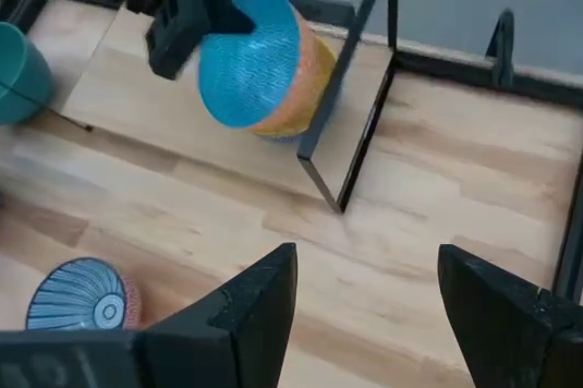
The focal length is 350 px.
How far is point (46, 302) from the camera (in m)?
0.40
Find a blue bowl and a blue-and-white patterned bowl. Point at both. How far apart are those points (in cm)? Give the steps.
Blue bowl: pixel (19, 83), depth ≈ 48.2 cm
Blue-and-white patterned bowl: pixel (86, 299), depth ≈ 41.1 cm
Difference in the image plane ≈ 31.2 cm
Depth difference = 48.2 − 41.1 = 7.1 cm
Straight-line distance = √(difference in the image plane² + depth difference²) = √(31.2² + 7.1²) = 32.0 cm
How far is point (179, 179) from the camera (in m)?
0.47
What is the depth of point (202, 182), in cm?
46.3
